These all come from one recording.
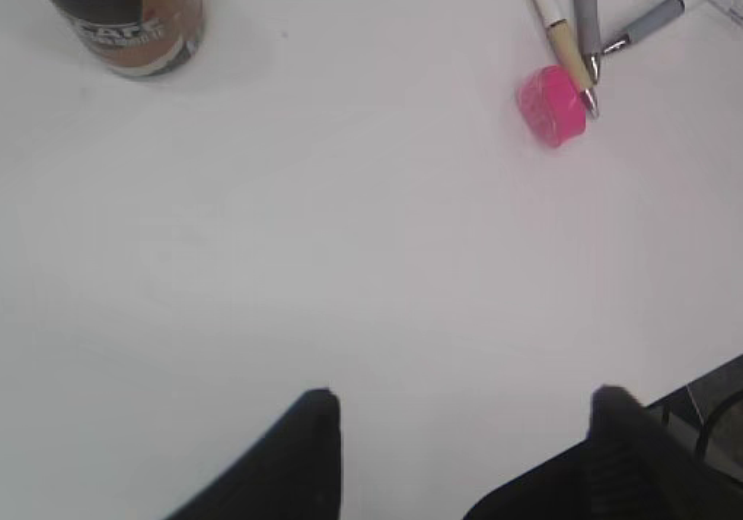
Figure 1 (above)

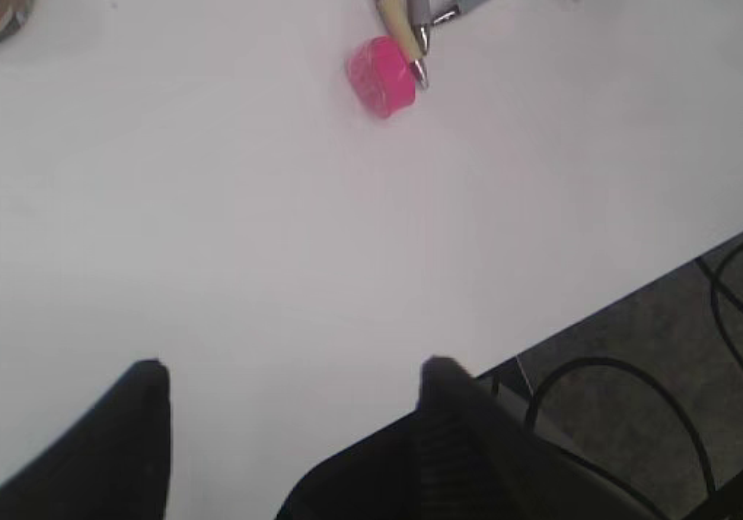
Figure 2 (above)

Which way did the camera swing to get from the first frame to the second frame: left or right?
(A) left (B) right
B

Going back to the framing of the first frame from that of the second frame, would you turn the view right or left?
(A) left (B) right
A

